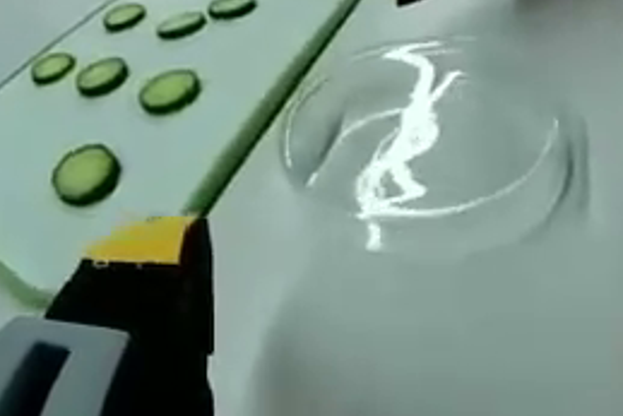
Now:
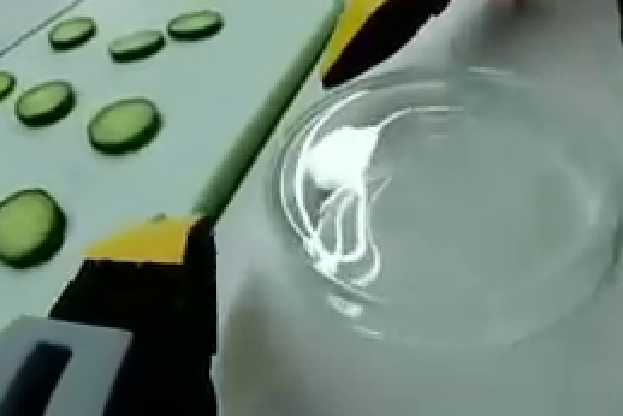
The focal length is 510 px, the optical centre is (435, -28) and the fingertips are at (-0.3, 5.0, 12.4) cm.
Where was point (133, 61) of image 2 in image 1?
[178, 38]
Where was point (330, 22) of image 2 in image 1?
out of view
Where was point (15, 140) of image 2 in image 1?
[76, 108]
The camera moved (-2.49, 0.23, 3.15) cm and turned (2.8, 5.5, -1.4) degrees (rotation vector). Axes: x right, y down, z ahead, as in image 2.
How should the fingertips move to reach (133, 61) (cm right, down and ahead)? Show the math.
Match in image 1: (178, 38)
Lens distortion: too large to triangulate
Depth ≈ 22.0 cm
Right of the camera ≈ -15.1 cm
Down from the camera ≈ 4.4 cm
From the fingertips = (right, down, depth) - fingertips = (-15.1, 4.4, 22.0) - (-0.3, 5.0, 12.4) = (-14.8, -0.6, 9.6) cm
Between the fingers? no
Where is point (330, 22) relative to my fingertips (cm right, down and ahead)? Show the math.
Match in image 1: out of view, so can't triangulate
Depth ≈ 26.3 cm
Right of the camera = (x - centre x) * depth / focal length = (330 - 435) * 26.3 / 510 = -5.4 cm
Down from the camera = (y - centre y) * depth / focal length = (22 - (-28)) * 26.3 / 510 = 2.6 cm
From the fingertips = (right, down, depth) - fingertips = (-5.4, 2.6, 26.3) - (-0.3, 5.0, 12.4) = (-5.1, -2.4, 13.9) cm
Between the fingers? no
